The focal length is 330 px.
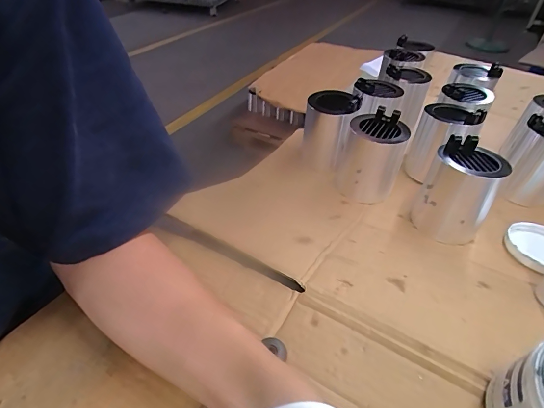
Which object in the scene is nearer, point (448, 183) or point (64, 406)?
point (64, 406)

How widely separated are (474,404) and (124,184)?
32.1 cm

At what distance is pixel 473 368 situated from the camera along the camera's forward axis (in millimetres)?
269

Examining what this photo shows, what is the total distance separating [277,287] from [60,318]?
204 mm

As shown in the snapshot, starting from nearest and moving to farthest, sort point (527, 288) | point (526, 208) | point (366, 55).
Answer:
point (527, 288)
point (526, 208)
point (366, 55)

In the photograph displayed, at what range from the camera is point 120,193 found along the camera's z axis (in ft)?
0.877

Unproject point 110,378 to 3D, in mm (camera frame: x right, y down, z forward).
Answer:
(-129, 139, 267)

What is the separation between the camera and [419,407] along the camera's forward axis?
0.255 meters

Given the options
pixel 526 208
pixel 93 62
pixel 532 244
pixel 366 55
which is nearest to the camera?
pixel 93 62

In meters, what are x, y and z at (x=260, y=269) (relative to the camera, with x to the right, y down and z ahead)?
(-0.011, 0.067, 0.339)

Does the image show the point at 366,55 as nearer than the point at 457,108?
No

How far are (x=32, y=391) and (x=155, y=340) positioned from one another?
0.124 meters

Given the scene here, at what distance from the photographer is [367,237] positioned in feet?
1.449

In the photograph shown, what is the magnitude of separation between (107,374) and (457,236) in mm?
435

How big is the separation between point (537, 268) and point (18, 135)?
54.7 cm

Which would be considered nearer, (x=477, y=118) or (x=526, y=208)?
(x=477, y=118)

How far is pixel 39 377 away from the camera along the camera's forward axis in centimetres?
26.9

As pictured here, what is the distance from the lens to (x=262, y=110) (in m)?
2.018

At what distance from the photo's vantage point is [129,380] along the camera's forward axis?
26.4 centimetres

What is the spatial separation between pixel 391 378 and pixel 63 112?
0.308m

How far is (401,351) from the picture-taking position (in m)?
0.279

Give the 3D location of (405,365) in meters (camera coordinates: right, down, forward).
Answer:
(0.109, 0.132, 0.272)

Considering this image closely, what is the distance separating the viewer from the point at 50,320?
307mm
